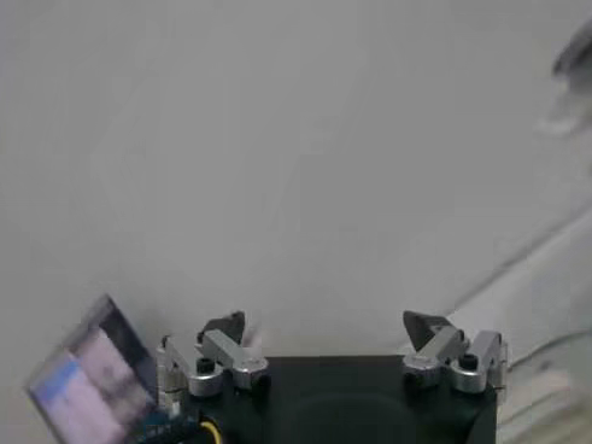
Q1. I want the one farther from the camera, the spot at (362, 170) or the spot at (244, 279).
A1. the spot at (244, 279)

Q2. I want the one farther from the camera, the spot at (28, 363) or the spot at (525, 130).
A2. the spot at (28, 363)

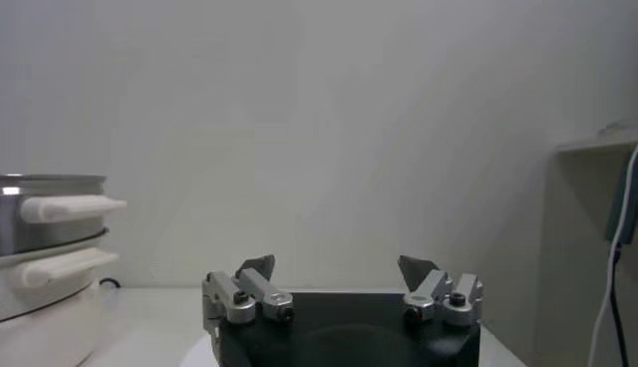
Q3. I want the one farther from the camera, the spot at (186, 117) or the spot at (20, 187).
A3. the spot at (186, 117)

